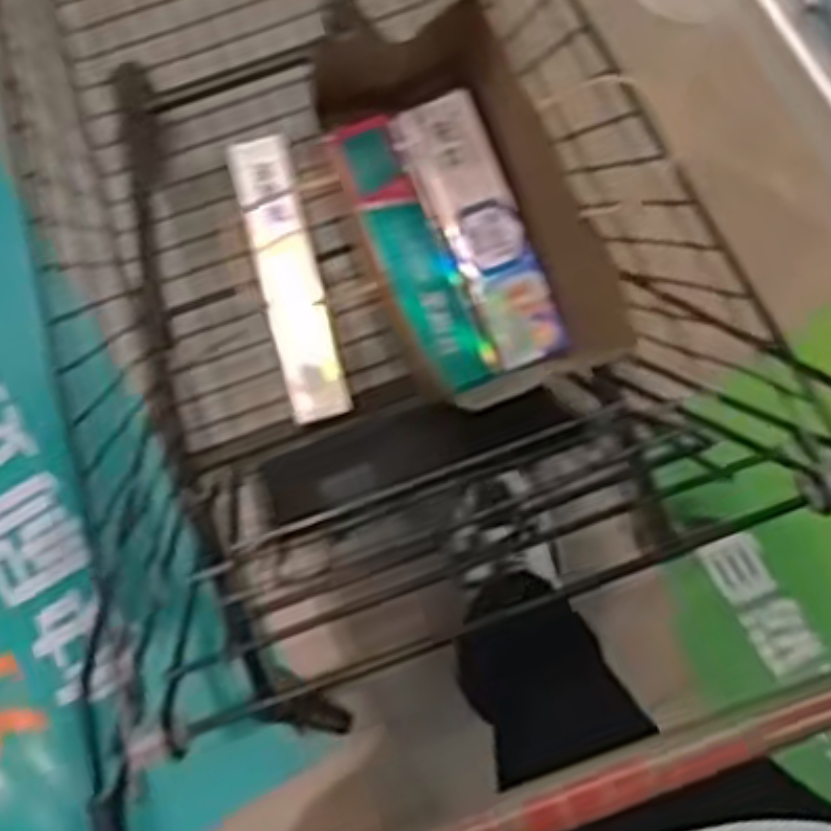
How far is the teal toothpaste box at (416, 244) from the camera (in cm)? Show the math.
Edges: (349, 128), (472, 390)
True size ≈ 23.8 cm
Apparent size = √((472 - 349)² + (390 - 128)²) = 289 px
Focal length ≈ 1320 px
Distance from the camera = focal length · true size / apparent size = 1320 · 23.8 / 289 = 108.7 cm
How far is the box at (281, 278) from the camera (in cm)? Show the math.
Edges: (253, 138), (325, 422)
True size ≈ 22.7 cm
Apparent size = √((325 - 253)² + (422 - 138)²) = 293 px
Distance from the camera = focal length · true size / apparent size = 1320 · 22.7 / 293 = 102.3 cm
